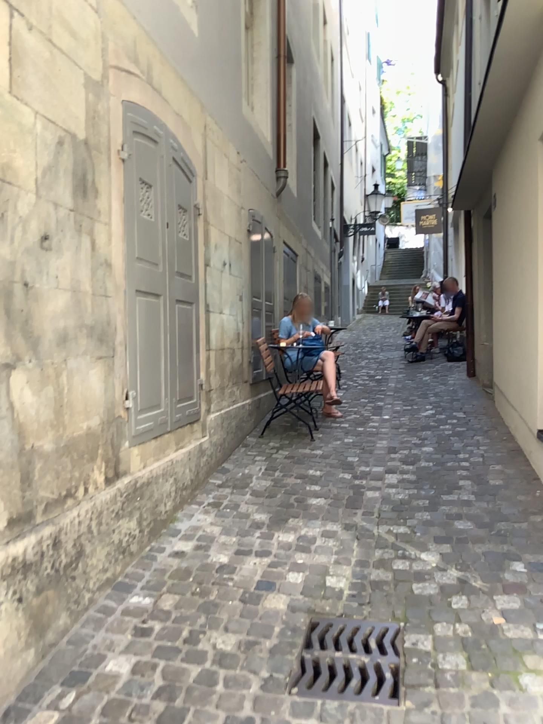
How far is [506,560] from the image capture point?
284 centimetres

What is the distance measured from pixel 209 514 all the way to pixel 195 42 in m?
3.09

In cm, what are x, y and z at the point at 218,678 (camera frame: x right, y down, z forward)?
(-19, 110, 207)

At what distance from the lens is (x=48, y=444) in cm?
223

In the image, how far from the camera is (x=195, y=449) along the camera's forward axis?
12.5 feet

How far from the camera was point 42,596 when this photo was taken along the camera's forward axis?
84.4 inches

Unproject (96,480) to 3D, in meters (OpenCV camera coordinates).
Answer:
(-0.75, 0.52, 2.56)

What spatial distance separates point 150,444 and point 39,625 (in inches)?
45.9

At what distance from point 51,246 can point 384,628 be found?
1958 millimetres

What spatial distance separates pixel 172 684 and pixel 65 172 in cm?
192

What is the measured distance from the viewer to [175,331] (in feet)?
11.5

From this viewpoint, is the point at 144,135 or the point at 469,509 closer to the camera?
the point at 144,135

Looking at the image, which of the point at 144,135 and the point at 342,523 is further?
the point at 342,523

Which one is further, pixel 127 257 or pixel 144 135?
pixel 144 135

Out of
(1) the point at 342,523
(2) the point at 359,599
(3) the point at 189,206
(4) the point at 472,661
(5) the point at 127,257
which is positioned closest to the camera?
(4) the point at 472,661

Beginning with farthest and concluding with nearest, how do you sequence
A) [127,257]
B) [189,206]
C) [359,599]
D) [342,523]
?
[189,206], [342,523], [127,257], [359,599]

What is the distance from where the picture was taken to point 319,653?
2.24 meters

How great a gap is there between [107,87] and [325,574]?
2446mm

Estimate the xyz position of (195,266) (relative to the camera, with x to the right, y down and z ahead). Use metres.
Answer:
(-0.50, -0.60, 3.86)

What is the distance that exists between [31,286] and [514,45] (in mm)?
3337

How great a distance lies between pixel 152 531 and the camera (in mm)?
3170

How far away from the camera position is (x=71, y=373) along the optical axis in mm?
2393

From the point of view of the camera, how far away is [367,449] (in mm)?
4828
